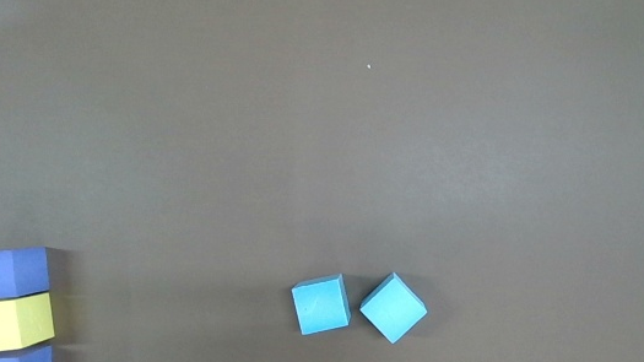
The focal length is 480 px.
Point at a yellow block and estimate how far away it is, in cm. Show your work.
Pixel: (22, 319)
Opposite edges: (18, 299), (25, 346)
Apparent size = sqrt((25 - 18)^2 + (346 - 299)^2) = 48 px
Actual size ≈ 6.2 cm
Distance from the camera = focal length * actual size / apparent size = 480 * 6.2 / 48 = 62.0 cm
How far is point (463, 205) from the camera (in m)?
0.641
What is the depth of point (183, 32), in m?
0.632
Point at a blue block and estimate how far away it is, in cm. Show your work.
Pixel: (393, 307)
Opposite edges: (375, 289), (411, 326)
Apparent size = sqrt((411 - 375)^2 + (326 - 289)^2) = 52 px
Actual size ≈ 6.5 cm
Distance from the camera = focal length * actual size / apparent size = 480 * 6.5 / 52 = 60.0 cm
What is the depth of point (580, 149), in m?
0.636
